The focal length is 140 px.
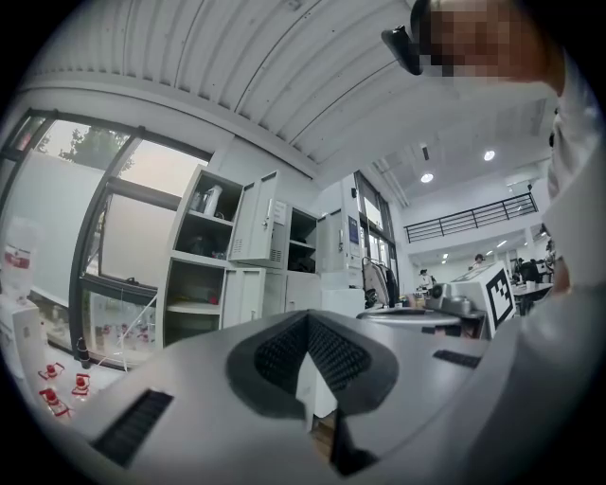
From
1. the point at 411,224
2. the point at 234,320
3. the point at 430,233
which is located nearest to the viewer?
the point at 234,320

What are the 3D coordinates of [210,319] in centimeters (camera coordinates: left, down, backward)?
(64.3, 54.2, -80.7)

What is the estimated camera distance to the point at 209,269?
867 millimetres

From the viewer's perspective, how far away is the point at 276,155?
155.2cm

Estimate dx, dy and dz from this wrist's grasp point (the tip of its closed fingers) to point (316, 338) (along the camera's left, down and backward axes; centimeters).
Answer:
(-0.1, 1.7, 1.8)

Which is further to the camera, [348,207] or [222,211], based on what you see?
[348,207]

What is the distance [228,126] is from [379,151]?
5.141 feet

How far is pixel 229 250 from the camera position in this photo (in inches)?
24.78

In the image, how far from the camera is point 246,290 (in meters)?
0.504

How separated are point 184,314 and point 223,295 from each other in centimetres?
50.0

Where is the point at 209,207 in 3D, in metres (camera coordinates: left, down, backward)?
(0.500, -0.176, -0.666)

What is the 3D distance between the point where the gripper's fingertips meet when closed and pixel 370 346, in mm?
62

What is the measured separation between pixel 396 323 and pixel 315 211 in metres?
1.757

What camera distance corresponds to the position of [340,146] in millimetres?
1528

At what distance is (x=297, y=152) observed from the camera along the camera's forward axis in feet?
5.363

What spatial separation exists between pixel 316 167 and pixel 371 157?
758 millimetres

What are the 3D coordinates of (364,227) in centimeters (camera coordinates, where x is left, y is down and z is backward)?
(-147.8, -32.9, -337.5)

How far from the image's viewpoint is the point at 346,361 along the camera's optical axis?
0.060 meters

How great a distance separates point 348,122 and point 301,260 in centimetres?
148.7

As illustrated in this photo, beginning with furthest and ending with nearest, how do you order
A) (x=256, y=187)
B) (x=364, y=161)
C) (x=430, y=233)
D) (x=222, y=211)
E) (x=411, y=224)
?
(x=411, y=224)
(x=430, y=233)
(x=364, y=161)
(x=222, y=211)
(x=256, y=187)

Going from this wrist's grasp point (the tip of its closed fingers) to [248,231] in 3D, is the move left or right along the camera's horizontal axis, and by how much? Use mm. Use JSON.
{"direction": "left", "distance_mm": 252}

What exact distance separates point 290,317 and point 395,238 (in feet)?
20.705

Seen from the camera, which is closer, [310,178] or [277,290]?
[277,290]

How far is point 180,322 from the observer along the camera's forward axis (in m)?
0.674

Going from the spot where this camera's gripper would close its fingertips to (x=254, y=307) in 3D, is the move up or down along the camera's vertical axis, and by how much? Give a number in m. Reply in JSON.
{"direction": "down", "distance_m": 0.176}

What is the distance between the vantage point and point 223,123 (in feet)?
3.482
